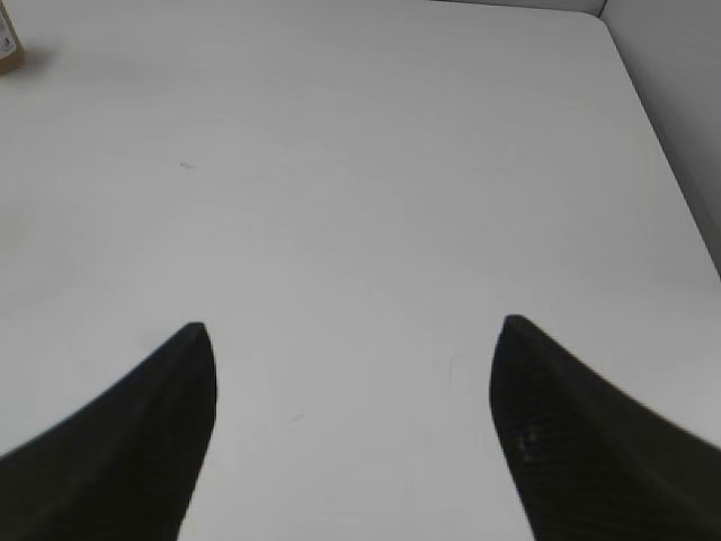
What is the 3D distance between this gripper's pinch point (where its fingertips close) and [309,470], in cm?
20.6

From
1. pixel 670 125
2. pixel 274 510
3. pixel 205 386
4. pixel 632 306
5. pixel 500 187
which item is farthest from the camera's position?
pixel 670 125

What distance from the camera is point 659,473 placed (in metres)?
0.07

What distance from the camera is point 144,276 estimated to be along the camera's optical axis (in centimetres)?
37.1

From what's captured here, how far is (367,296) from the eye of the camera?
37.2 centimetres

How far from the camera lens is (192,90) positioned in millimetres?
493

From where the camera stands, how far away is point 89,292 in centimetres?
36.1

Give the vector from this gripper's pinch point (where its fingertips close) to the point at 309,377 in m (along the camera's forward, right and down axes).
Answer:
(0.213, -0.031, 0.051)

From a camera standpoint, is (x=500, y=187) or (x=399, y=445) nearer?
(x=399, y=445)

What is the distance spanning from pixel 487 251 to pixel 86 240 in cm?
28.3

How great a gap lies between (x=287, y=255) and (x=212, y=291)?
0.187ft

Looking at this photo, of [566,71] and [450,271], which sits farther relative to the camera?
[566,71]

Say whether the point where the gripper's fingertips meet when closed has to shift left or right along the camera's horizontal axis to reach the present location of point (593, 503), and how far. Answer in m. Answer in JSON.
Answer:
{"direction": "right", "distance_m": 0.034}

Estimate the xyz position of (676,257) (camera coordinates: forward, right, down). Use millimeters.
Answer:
(411, 231, 6)

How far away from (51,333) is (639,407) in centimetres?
34.7

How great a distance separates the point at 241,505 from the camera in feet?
0.95

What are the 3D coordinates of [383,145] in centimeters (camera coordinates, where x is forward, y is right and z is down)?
(46.5, 1.7, -8.8)

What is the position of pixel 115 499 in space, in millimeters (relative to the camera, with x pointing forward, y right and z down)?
(71, -31, 32)

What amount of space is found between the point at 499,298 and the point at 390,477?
5.60 inches

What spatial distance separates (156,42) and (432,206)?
31.9 cm

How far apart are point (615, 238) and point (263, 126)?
295 millimetres

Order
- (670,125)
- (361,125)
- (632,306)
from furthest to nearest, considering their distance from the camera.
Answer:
(670,125)
(361,125)
(632,306)

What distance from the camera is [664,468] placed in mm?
68

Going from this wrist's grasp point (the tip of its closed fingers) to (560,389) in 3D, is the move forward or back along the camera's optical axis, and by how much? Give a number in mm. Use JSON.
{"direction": "back", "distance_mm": 30}

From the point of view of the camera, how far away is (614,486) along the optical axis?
7.4 centimetres

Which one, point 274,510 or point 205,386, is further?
point 274,510

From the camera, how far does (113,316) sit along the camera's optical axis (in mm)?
351
